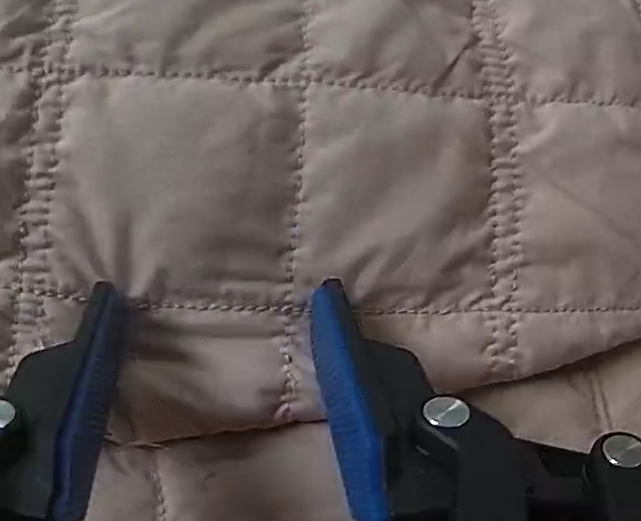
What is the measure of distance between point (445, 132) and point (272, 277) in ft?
0.168

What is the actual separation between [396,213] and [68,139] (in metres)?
0.070

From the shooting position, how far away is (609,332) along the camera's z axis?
0.141 meters

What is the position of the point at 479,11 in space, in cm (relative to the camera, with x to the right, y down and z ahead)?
(4.3, -6.2, 14.7)

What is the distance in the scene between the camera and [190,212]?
0.119 meters

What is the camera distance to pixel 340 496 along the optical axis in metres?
0.118

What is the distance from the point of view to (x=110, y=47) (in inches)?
4.72

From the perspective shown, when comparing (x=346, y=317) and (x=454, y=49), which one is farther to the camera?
(x=454, y=49)

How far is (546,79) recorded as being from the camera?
14.6 centimetres

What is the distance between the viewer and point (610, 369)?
14.3cm

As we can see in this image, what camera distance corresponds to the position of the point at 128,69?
0.120 meters

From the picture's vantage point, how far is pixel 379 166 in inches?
5.11

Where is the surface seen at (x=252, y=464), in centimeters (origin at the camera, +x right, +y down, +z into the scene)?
(-1.2, 4.1, 11.7)

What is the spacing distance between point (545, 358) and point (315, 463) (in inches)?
2.30

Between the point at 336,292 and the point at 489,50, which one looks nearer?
the point at 336,292

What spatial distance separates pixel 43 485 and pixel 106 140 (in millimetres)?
74

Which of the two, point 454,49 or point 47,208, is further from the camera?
point 454,49

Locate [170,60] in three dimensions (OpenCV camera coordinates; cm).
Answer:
(-3.2, -4.2, 12.2)

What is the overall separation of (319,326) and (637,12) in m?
0.142

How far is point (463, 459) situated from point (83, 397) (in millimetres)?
53

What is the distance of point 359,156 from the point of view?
0.129 meters
